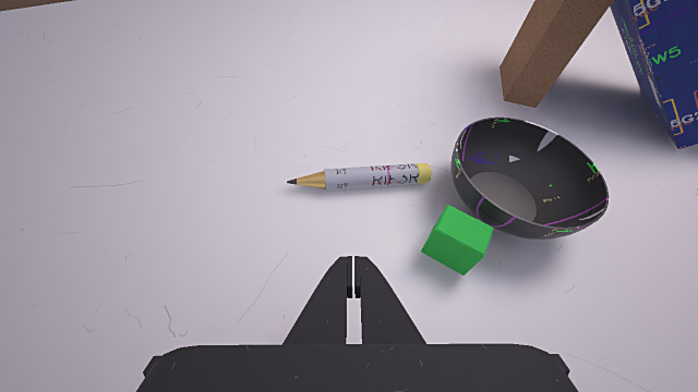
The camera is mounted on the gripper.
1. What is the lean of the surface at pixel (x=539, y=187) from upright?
~50°
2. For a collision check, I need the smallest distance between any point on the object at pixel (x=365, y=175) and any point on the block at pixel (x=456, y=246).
~1.6 in
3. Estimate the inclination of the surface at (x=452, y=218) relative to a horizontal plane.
~0°
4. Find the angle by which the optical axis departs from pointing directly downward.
~37°
